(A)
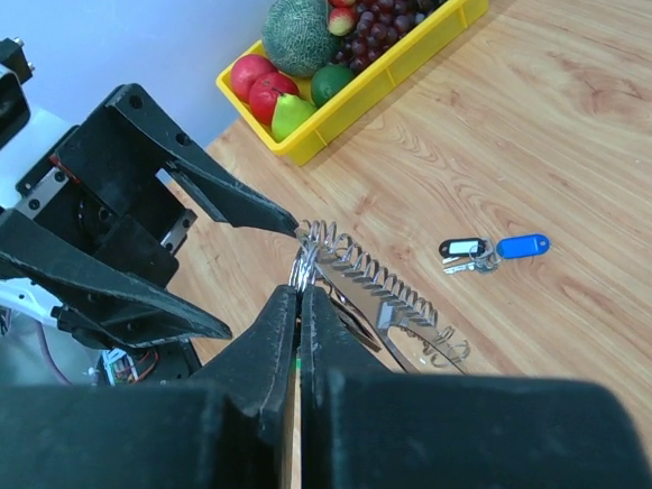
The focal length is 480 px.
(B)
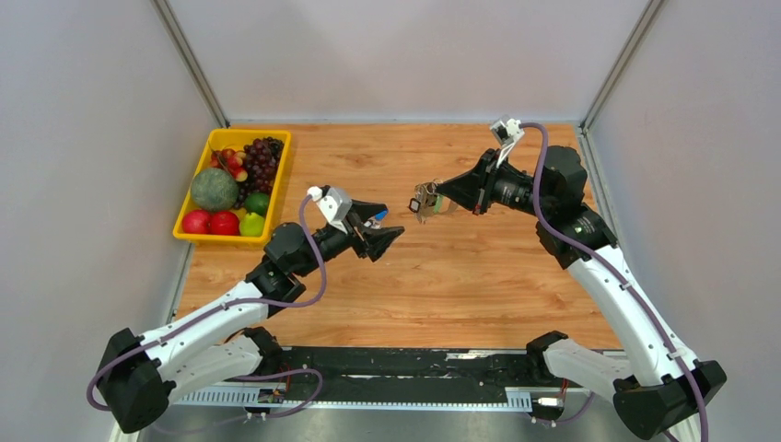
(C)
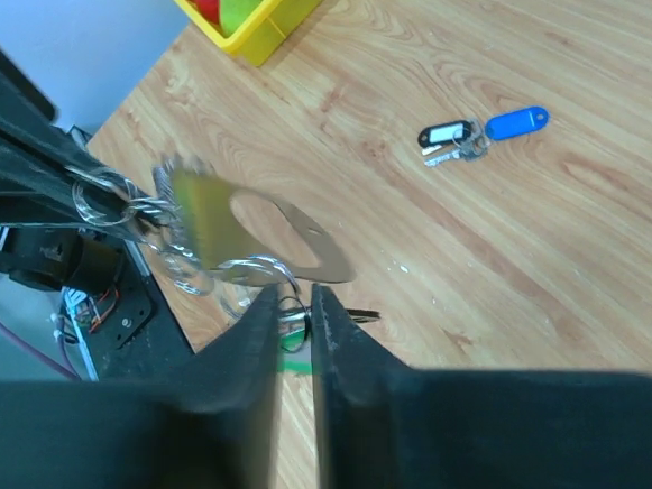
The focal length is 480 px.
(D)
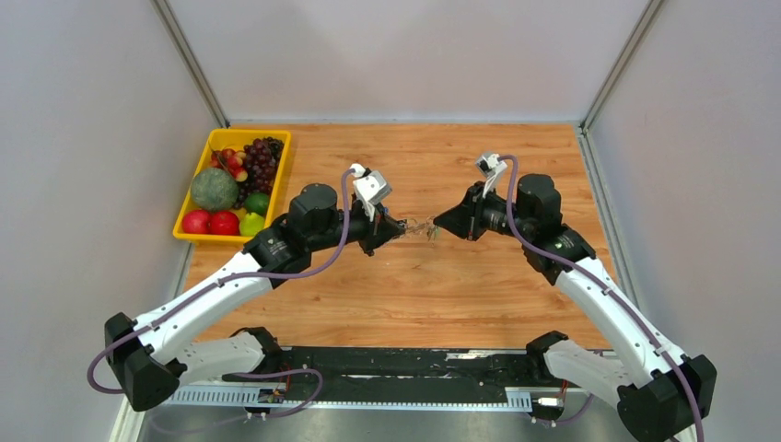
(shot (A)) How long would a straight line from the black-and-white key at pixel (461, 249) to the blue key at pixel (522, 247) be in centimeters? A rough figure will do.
6 cm.
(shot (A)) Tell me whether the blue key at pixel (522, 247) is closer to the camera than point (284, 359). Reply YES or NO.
NO.
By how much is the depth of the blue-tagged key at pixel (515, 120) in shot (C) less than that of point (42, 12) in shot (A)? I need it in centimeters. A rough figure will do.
22 cm.
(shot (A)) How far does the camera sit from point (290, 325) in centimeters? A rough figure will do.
11 cm.
